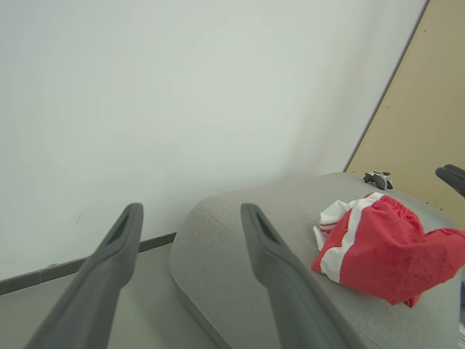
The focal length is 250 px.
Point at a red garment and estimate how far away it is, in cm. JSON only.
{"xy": [398, 260], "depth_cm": 35.7}
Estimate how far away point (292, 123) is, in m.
1.203
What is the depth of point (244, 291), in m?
0.497
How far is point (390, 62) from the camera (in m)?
1.625
